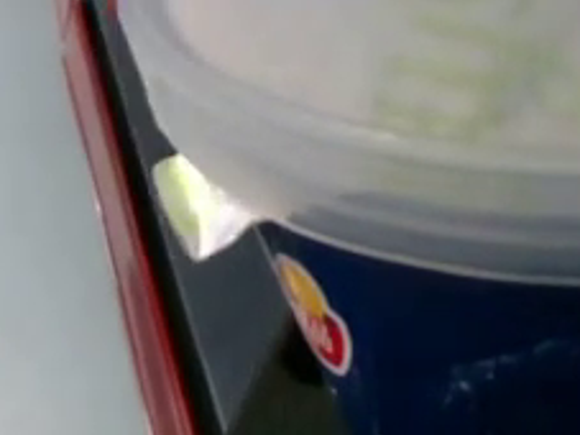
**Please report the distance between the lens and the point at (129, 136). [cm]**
I'd say 43.8 centimeters.

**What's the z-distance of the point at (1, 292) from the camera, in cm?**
Somewhere near 169.2 centimeters.

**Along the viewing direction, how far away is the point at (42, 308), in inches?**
64.7 inches or so.

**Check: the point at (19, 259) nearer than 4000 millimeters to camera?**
Yes

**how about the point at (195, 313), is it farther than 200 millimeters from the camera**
Yes

